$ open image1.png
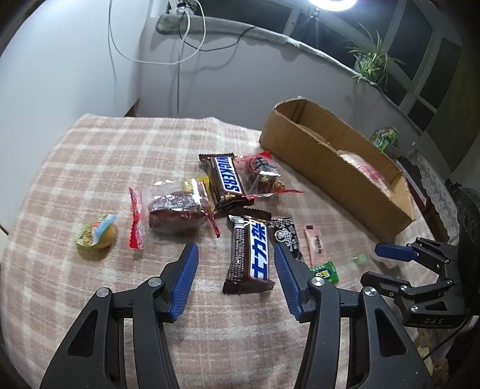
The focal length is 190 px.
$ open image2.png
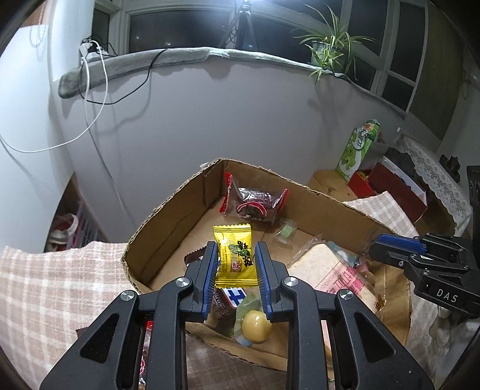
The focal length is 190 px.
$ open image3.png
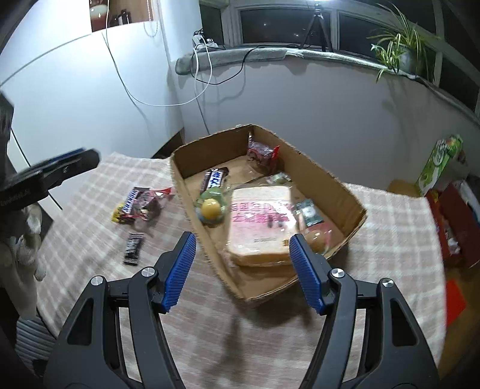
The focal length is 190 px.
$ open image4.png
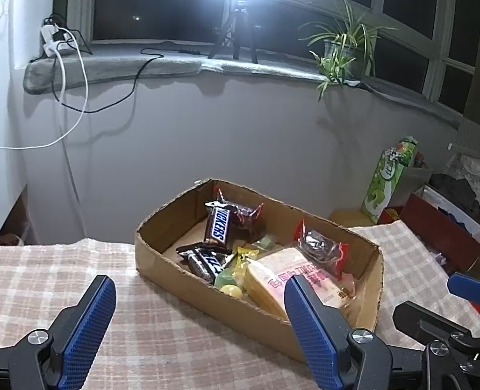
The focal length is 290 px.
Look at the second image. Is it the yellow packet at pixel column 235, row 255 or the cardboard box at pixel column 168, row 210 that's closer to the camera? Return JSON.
{"result": "yellow packet"}
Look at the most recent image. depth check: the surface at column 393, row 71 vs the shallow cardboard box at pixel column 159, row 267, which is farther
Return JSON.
{"result": "surface at column 393, row 71"}
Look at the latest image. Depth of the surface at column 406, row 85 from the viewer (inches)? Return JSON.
{"result_in": 68.0}
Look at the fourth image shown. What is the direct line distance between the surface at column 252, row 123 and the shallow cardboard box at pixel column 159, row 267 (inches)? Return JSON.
{"result_in": 21.3}
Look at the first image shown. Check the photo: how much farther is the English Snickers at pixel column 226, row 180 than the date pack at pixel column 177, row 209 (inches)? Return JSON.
{"result_in": 1.7}
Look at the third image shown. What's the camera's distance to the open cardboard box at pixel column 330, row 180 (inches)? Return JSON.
{"result_in": 8.6}
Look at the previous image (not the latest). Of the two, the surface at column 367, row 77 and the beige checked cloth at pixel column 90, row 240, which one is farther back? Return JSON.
{"result": "surface at column 367, row 77"}
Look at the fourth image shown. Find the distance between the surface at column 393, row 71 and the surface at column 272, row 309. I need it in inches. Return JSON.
{"result_in": 77.3}
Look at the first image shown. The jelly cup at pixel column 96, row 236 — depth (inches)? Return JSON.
{"result_in": 4.2}
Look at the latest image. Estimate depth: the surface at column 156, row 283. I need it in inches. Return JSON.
{"result_in": 12.0}
